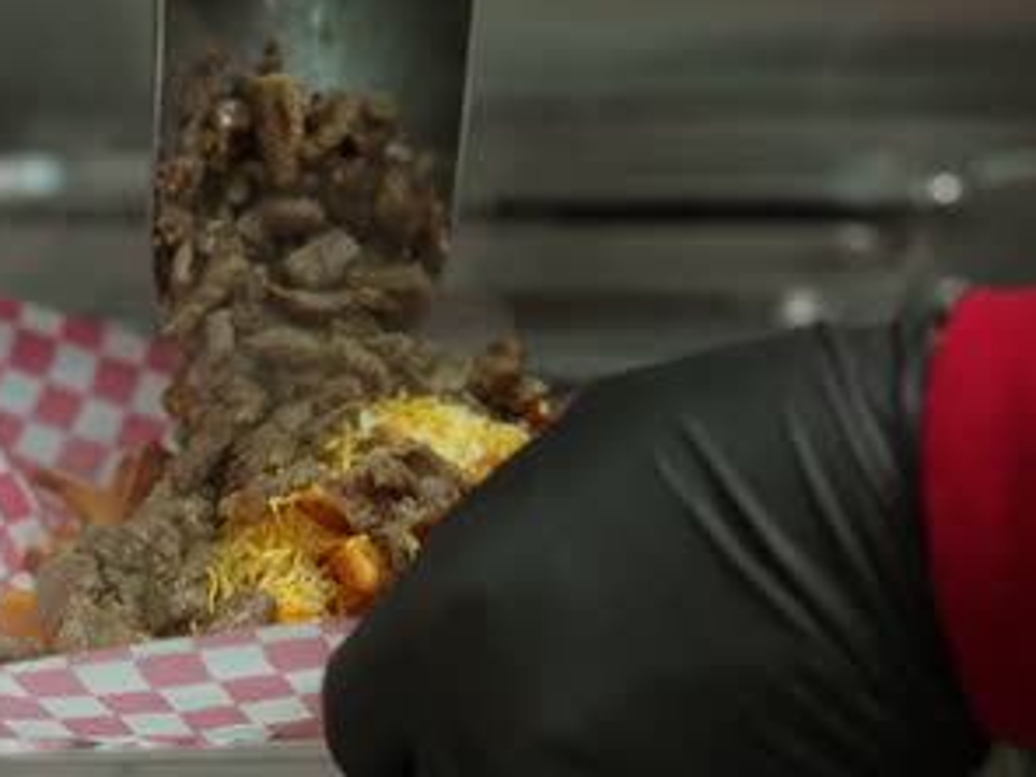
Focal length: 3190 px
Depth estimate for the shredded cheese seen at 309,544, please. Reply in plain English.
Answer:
Roughly 75.5 cm from the viewpoint.
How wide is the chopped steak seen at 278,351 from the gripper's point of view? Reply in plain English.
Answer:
The chopped steak seen at 278,351: about 9.4 cm.
